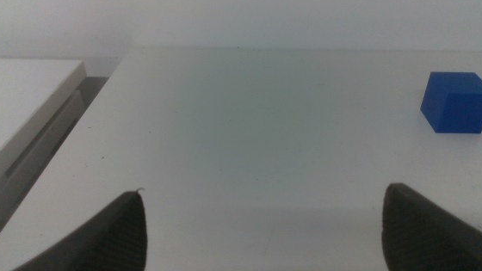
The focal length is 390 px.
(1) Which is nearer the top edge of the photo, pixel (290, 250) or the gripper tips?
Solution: The gripper tips are nearer the top of the photo than pixel (290, 250).
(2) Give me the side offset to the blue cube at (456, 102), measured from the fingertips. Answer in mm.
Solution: Maybe 209 mm right.
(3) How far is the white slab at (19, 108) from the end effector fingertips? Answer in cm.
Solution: The white slab at (19, 108) is 43.5 cm away.
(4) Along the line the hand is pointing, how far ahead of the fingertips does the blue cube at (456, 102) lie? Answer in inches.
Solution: Looks like 11.2 in.
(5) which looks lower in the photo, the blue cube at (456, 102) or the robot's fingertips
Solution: The robot's fingertips are lower in the photo.
